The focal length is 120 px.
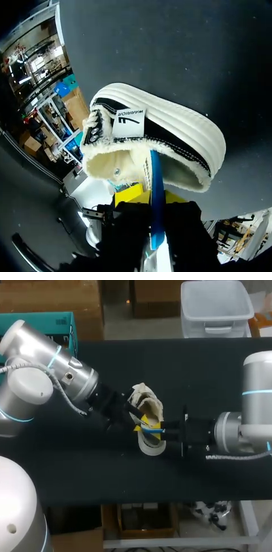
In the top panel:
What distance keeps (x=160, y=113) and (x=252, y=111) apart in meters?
0.085

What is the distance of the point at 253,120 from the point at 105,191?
363.6 cm

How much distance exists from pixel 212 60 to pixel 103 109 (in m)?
0.145

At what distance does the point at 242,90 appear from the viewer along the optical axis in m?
0.054

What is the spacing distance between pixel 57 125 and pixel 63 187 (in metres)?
2.056

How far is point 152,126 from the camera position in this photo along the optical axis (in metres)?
0.111

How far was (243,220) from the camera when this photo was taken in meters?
0.930

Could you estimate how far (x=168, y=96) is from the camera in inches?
4.85

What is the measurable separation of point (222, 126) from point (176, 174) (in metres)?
0.072

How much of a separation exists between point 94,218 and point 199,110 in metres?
0.201

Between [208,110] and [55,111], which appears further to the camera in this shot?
[55,111]

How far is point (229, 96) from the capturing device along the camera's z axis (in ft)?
0.220

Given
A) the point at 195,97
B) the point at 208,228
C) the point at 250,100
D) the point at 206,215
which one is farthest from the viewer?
the point at 208,228

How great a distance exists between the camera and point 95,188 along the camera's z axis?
3.248m

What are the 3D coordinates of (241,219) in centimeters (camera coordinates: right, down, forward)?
(164.2, 135.0, 96.1)

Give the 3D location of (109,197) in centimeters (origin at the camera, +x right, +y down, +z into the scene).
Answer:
(-81.0, 171.8, 302.5)

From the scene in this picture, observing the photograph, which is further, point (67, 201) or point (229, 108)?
point (67, 201)

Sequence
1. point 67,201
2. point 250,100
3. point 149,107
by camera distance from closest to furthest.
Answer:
point 250,100 → point 149,107 → point 67,201

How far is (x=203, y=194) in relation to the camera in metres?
0.194

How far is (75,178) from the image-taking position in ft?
11.106

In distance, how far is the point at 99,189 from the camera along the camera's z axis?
3223 millimetres

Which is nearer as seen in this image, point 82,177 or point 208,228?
point 208,228

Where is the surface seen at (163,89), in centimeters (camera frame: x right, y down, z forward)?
(2.9, -5.2, 12.2)
